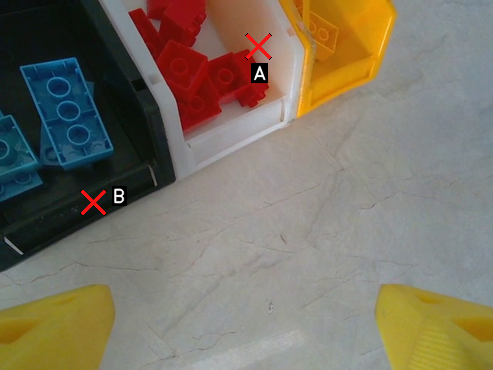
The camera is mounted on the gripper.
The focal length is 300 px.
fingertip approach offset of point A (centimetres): 21.2
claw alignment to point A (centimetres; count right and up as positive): 1.4, 6.6
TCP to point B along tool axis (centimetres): 10.2
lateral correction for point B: left
